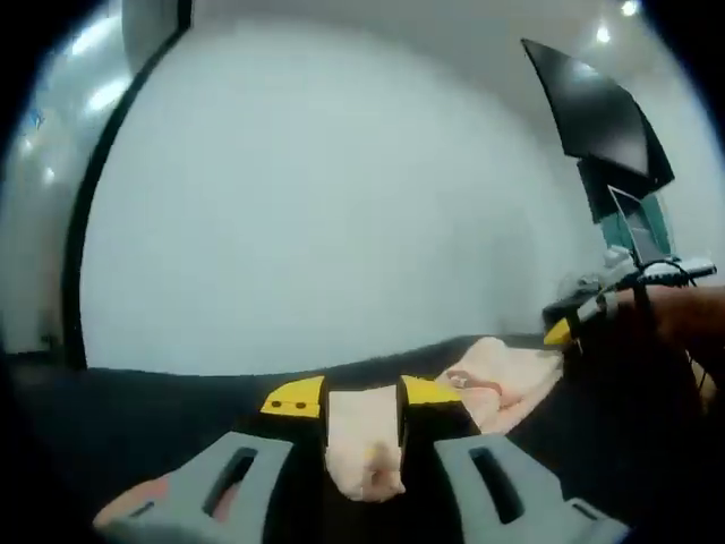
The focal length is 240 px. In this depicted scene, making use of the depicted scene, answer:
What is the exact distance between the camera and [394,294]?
0.687 m

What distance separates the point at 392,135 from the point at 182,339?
930 millimetres

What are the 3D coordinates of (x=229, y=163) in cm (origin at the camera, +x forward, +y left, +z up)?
(54.5, 38.9, 30.7)

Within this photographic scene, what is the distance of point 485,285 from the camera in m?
0.846

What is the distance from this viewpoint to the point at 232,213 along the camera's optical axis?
53.7 cm

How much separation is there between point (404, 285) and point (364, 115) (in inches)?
25.01

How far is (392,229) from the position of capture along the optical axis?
71.6 centimetres

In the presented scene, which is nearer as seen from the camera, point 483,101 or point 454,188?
point 454,188

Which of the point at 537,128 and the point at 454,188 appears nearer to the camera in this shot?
the point at 454,188

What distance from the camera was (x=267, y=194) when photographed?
582mm

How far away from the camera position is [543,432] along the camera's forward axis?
13.5 centimetres

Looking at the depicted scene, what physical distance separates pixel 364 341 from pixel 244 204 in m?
0.487

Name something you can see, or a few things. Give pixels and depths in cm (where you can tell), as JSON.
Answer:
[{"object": "laptop", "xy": [636, 232]}, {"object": "white wall", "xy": [340, 193], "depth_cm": 66.7}, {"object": "black table", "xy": [135, 419]}, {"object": "pale peach towel", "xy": [505, 380]}, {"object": "dark monitor", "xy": [600, 113]}]

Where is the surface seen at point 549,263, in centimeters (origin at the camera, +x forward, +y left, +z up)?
(111.8, -108.2, 5.5)

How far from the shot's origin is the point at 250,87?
1.939 ft

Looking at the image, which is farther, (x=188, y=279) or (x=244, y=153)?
(x=244, y=153)

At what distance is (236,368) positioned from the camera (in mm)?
484

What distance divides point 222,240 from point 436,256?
0.641 metres
